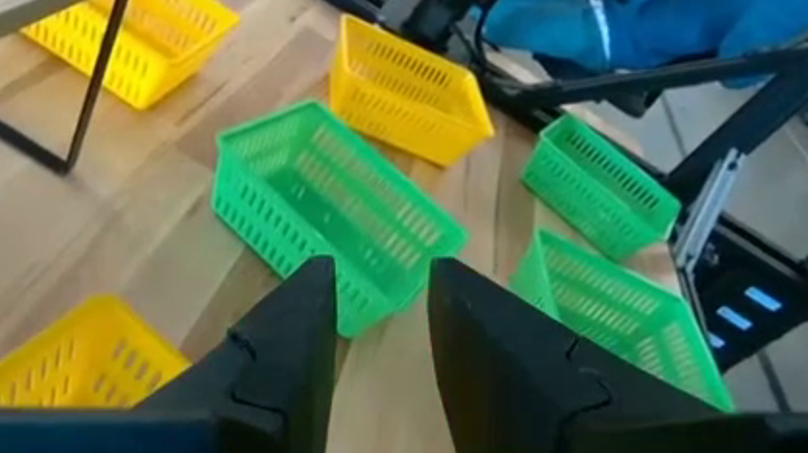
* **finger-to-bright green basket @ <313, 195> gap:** 367 millimeters
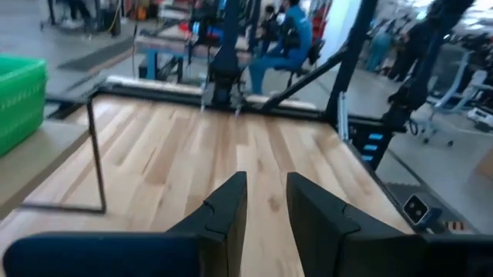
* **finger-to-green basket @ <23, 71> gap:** 258 millimeters
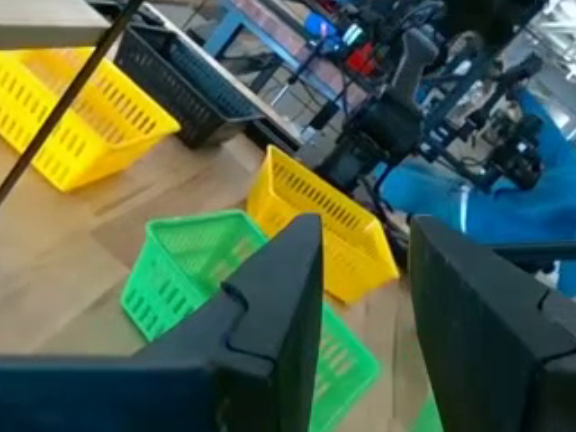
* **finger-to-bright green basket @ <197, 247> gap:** 317 millimeters
